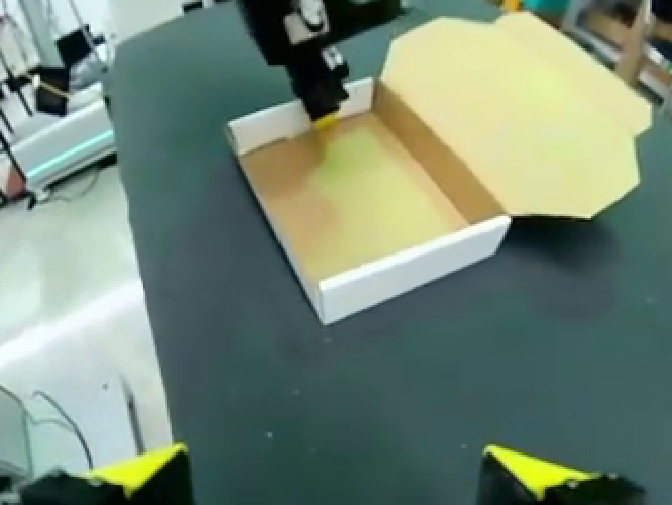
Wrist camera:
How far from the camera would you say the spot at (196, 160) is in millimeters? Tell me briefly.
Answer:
Roughly 385 mm from the viewpoint.
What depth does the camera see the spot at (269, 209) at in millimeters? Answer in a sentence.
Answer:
I'd say 330 mm.
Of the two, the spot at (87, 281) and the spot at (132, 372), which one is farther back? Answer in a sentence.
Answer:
The spot at (87, 281) sits farther back.
